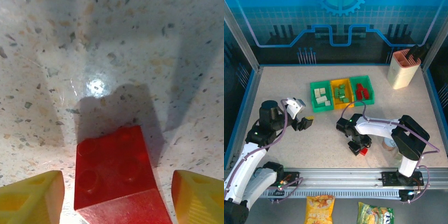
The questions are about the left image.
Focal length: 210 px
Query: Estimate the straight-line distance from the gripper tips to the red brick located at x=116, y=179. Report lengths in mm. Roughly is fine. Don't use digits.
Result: thirteen millimetres
